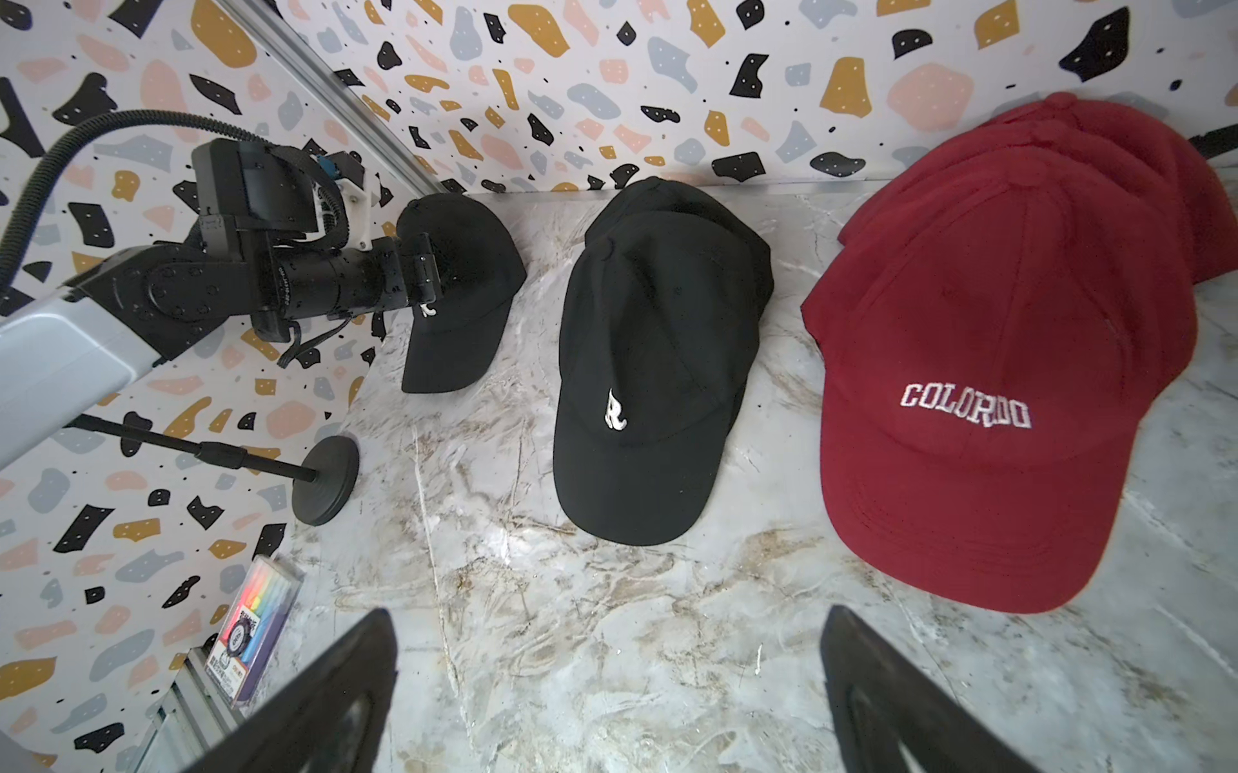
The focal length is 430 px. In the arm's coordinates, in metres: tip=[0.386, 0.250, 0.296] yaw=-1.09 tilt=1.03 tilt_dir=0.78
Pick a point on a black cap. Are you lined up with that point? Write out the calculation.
Black cap: pixel (664, 304)
Going straight down, the gripper lands at: (780, 635)
Gap right in the picture: about -0.039 m
Gap up in the picture: about 0.223 m
Picture right, in the arm's axes = (cos(yaw), sin(yaw)) = (cos(-1.09), sin(-1.09)) = (0.462, -0.887)
Picture up, in the arm's axes = (-sin(yaw), cos(yaw)) = (0.887, 0.462)
Move = gap right * picture right + gap up * picture up = -0.039 * (0.462, -0.887) + 0.223 * (0.887, 0.462) = (0.180, 0.138) m
Goal = tip + move = (0.386, 0.250) + (0.180, 0.138) = (0.566, 0.388) m
Distance to move = sqrt(0.180^2 + 0.138^2) = 0.227 m
Lined up (within 0.02 m)? 0.227 >= 0.02, so no
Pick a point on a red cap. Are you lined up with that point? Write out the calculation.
Red cap: pixel (999, 317)
Going straight down, the gripper lands at: (780, 635)
Gap right in the picture: about 0.154 m
Gap up in the picture: about 0.144 m
Picture right, in the arm's axes = (cos(yaw), sin(yaw)) = (cos(-1.09), sin(-1.09)) = (0.462, -0.887)
Picture up, in the arm's axes = (-sin(yaw), cos(yaw)) = (0.887, 0.462)
Move = gap right * picture right + gap up * picture up = 0.154 * (0.462, -0.887) + 0.144 * (0.887, 0.462) = (0.199, -0.070) m
Goal = tip + move = (0.386, 0.250) + (0.199, -0.070) = (0.585, 0.180) m
Distance to move = sqrt(0.199^2 + (-0.070)^2) = 0.211 m
Lined up (within 0.02 m)? 0.211 >= 0.02, so no
